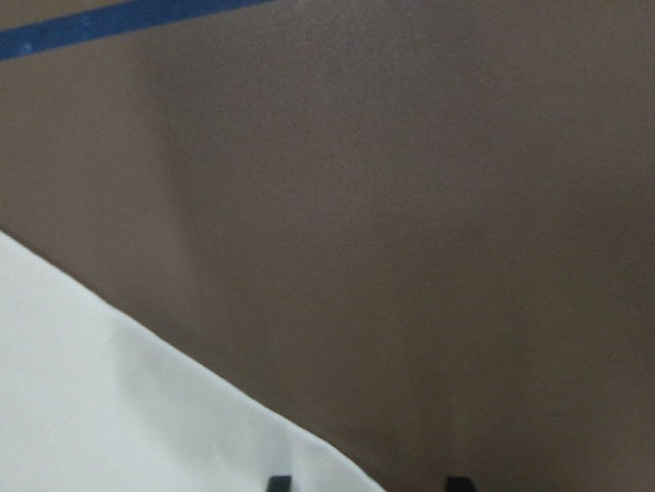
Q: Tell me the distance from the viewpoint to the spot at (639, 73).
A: ~5.8 in
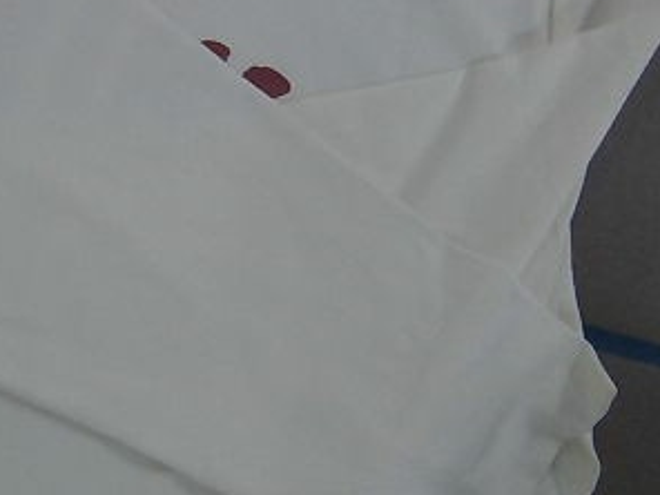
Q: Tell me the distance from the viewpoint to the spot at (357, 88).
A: ~15.8 in
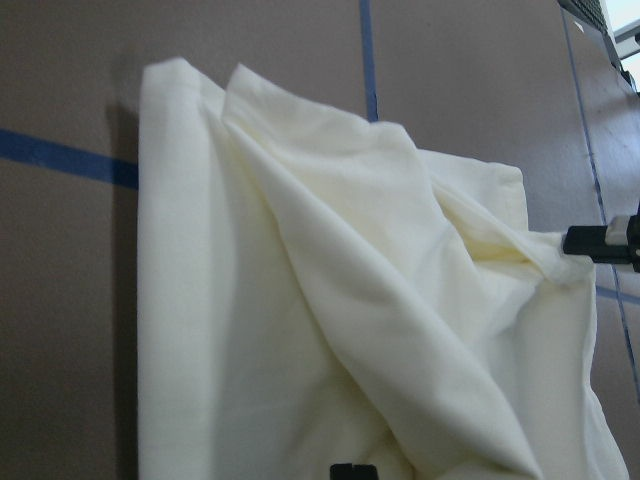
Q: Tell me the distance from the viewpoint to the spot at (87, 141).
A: ~6.4 in
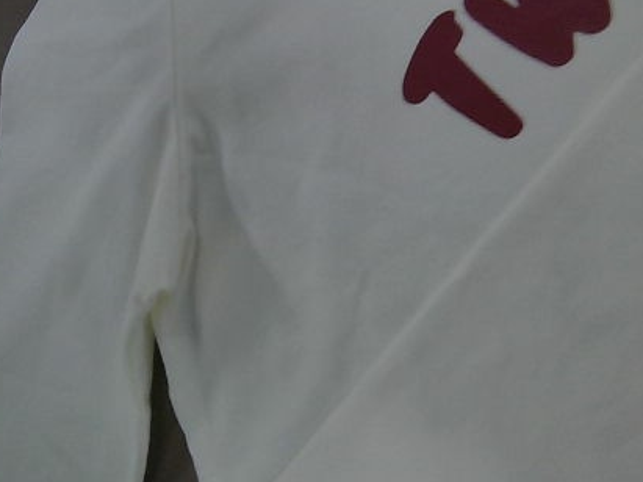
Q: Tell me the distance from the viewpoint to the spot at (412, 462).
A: ~10.0 in
